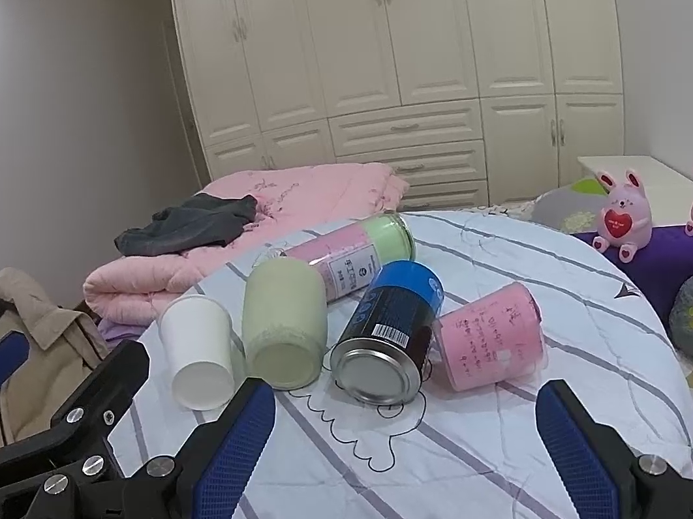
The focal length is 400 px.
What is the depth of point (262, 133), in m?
2.027
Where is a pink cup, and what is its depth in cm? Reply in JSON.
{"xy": [492, 340], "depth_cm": 25.1}
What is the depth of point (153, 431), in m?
0.269
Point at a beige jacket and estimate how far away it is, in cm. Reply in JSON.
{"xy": [68, 346], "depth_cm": 67.9}
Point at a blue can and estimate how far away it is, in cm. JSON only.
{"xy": [379, 355], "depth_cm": 25.3}
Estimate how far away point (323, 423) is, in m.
0.271
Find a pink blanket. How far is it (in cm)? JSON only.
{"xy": [129, 290], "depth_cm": 101.9}
